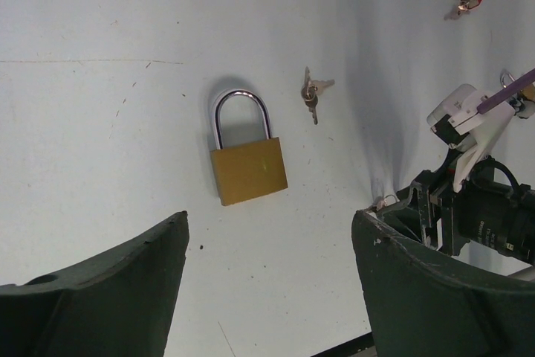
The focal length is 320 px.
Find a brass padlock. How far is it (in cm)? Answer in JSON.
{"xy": [250, 170], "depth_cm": 28.6}
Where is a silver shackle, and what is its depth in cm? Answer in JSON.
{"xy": [229, 93], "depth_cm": 28.7}
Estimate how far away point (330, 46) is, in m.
0.337
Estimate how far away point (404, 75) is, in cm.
39.2
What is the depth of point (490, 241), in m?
0.266
